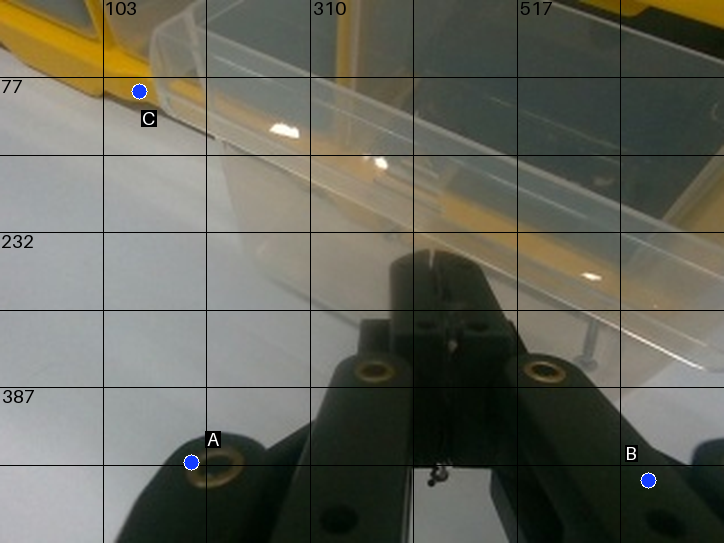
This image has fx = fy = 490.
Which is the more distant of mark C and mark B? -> Mark C is farther.
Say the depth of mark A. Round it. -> It's 6 cm away.
